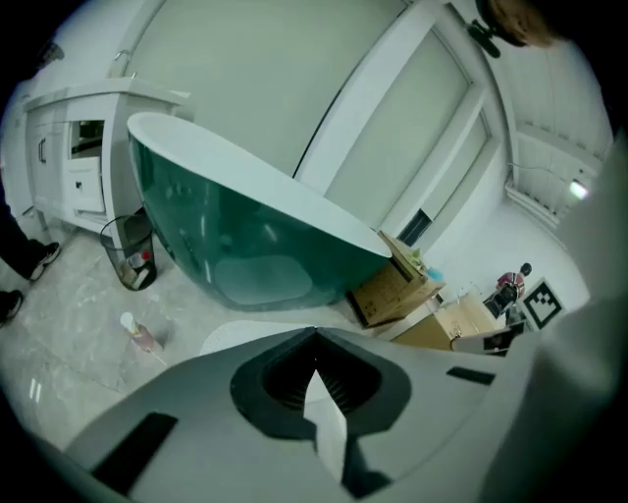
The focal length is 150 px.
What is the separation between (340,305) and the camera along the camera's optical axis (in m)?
1.062

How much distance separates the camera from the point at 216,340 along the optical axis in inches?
19.40

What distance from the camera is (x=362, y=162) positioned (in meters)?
1.111

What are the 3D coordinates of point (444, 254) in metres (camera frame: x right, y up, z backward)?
(2.286, -0.057, -2.087)

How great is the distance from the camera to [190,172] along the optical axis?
0.188 meters

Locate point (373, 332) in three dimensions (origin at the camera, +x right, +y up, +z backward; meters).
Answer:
(0.459, -0.612, -0.996)

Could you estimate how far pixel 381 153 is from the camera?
42.58 inches

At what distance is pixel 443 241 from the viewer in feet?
5.971

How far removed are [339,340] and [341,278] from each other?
0.625 m

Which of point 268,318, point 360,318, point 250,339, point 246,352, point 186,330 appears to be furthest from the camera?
point 360,318

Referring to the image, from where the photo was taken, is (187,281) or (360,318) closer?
(187,281)

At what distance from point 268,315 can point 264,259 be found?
444 millimetres

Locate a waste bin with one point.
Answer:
(132, 251)

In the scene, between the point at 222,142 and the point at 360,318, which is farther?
the point at 360,318

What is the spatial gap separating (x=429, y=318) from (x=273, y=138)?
1450mm

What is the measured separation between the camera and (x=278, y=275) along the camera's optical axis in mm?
493

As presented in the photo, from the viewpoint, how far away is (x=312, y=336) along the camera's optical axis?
99 mm

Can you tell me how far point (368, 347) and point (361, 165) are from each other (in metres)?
1.369
